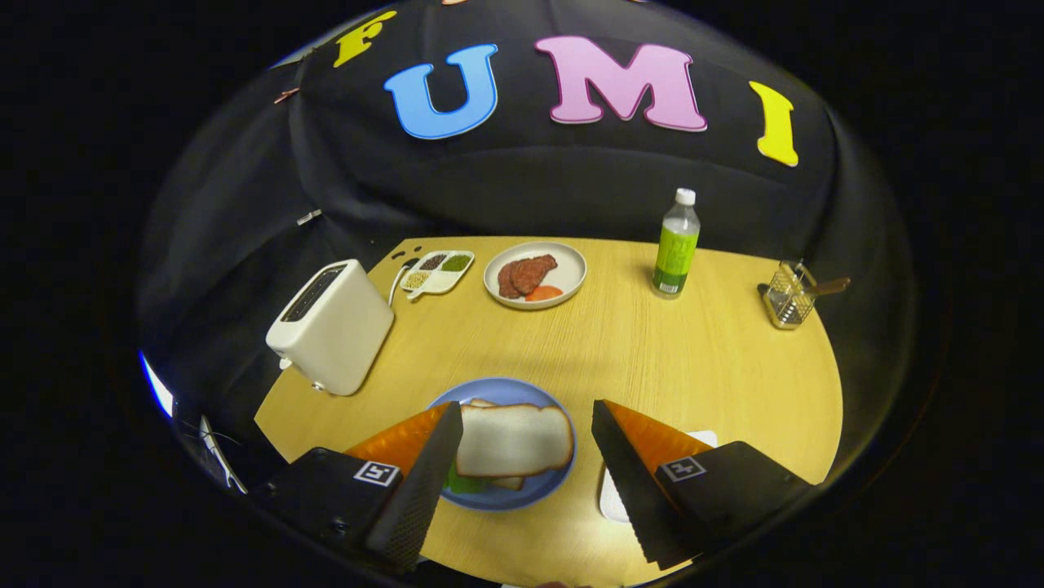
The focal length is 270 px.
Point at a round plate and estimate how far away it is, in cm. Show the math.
Position in the image: (567, 276)
Edge pixels: (484, 275), (585, 275)
Apparent size = 585 - 484 = 101 px
Actual size ≈ 19.9 cm
Depth = focal length * actual size / apparent size = 270 * 19.9 / 101 = 53.2 cm
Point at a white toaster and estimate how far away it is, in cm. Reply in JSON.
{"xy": [328, 331], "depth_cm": 30.5}
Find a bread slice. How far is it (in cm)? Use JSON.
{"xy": [516, 439], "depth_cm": 26.3}
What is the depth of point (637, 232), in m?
0.624
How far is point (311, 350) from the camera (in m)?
0.272
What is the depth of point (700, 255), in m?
0.522
